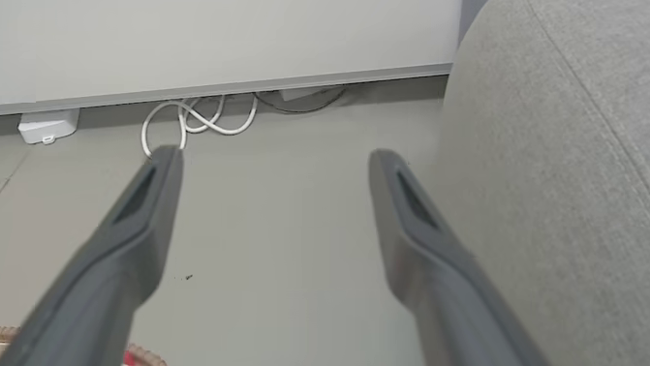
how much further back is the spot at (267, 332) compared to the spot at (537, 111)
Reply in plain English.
Relative to the camera, the spot at (267, 332) is deeper than the spot at (537, 111) by 25.7 cm.

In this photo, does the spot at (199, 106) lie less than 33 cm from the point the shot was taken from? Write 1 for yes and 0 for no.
0

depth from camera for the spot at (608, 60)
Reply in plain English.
The camera sees the spot at (608, 60) at a depth of 25.0 cm.

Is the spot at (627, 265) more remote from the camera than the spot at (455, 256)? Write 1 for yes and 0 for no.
1

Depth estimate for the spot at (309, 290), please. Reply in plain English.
From where the picture was taken, the spot at (309, 290) is about 55.9 cm away.

